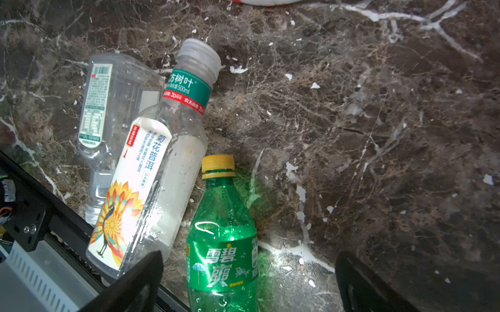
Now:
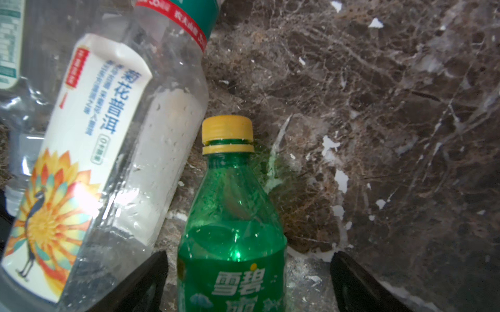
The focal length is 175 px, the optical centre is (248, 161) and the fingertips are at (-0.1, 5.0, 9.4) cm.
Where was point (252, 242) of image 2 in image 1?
[229, 231]
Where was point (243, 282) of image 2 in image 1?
[222, 254]
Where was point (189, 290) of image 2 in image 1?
[192, 262]
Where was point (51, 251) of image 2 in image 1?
[116, 238]
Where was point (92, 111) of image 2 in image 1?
[140, 158]
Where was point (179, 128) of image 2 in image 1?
[187, 164]
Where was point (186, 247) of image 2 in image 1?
[190, 236]
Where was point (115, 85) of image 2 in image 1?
[152, 144]
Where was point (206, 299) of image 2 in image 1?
[201, 265]
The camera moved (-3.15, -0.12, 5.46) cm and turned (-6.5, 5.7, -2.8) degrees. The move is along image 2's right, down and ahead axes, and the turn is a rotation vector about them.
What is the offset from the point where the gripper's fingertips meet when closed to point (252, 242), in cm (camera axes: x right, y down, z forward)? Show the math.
In image 1: (229, 231)
Lens distortion: small
Corrected for the turn = (229, 231) rotated by (6.5, -5.7, 2.8) degrees = (209, 208)
Parallax in x = 209 - 252 = -43 px
Pixels from centre = 209 - 248 = -39 px
Depth = (focal length · move right - pixels from centre · move ahead) / parallax = (175 · (-3.15) - (-39) · 5.46) / (-43) = (-551.25 - (-212.94)) / (-43) = -338.31 / (-43) = 7.9 cm
Right of the camera ≈ 0.2 cm
Down from the camera ≈ 3.4 cm
Offset = (right, down, depth) - fingertips = (0.2, 3.4, 7.9) - (-0.1, 5.0, 9.4) = (0.3, -1.6, -1.5) cm
Between the fingers? no
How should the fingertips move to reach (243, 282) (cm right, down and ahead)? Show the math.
In image 1: (222, 254)
Lens distortion: small
Corrected for the turn = (222, 254) rotated by (6.5, -5.7, 2.8) degrees = (202, 230)
Parallax in y = 230 - 282 = -52 px
Pixels from centre = 230 - 161 = 69 px
Depth = (focal length · move down - pixels from centre · move ahead) / parallax = (175 · (-0.12) - 69 · 5.46) / (-52) = (-21 - 376.74) / (-52) = -397.74 / (-52) = 7.6 cm
Right of the camera ≈ -0.2 cm
Down from the camera ≈ 4.9 cm
Offset = (right, down, depth) - fingertips = (-0.2, 4.9, 7.6) - (-0.1, 5.0, 9.4) = (-0.1, -0.1, -1.8) cm
Between the fingers? yes
